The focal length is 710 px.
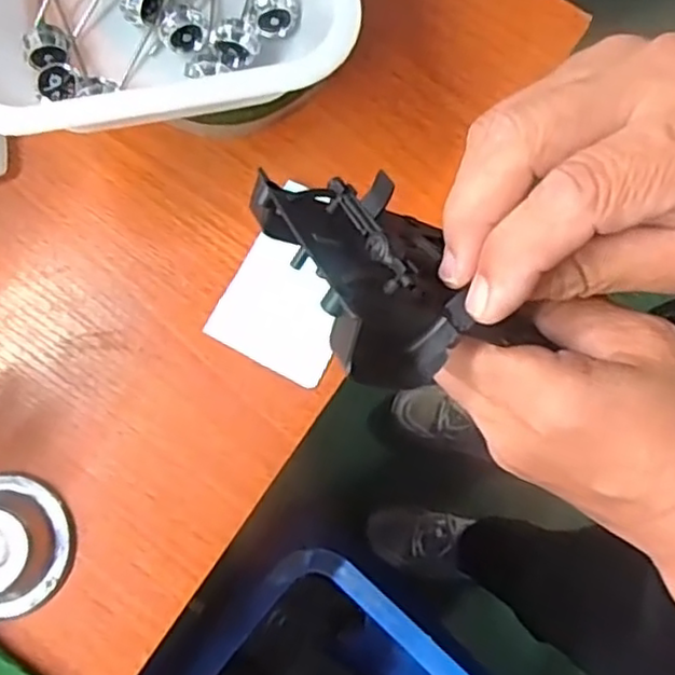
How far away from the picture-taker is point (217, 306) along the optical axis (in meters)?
0.41

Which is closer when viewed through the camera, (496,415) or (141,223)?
(496,415)

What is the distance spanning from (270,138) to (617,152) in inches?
10.73

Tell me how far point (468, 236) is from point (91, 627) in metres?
0.30

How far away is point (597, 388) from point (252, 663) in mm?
650

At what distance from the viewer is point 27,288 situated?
39.9 centimetres

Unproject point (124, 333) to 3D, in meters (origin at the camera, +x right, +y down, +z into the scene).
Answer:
(-0.121, -0.002, 0.400)

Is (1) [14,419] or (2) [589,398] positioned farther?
(1) [14,419]

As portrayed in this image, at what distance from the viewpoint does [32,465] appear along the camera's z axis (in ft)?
1.27

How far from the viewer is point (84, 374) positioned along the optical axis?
395mm

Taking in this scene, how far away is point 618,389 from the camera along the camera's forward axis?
8.56 inches

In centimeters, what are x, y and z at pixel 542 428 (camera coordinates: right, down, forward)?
(6.0, 2.7, 22.0)

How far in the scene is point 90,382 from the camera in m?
0.40

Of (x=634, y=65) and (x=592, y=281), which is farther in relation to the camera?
(x=592, y=281)

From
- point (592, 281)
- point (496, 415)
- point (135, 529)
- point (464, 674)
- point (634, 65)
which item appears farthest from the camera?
point (464, 674)

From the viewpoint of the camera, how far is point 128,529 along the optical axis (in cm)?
38.6

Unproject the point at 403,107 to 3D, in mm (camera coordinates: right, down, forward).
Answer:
(40, -140, 430)

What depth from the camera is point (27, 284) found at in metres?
0.40

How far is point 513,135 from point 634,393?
8.5cm

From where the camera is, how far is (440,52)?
0.44 metres

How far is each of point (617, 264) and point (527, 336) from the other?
0.161 ft

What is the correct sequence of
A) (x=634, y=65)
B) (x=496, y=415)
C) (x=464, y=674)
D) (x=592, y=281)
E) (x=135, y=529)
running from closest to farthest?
(x=634, y=65), (x=592, y=281), (x=496, y=415), (x=135, y=529), (x=464, y=674)

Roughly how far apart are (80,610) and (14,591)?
0.116 feet
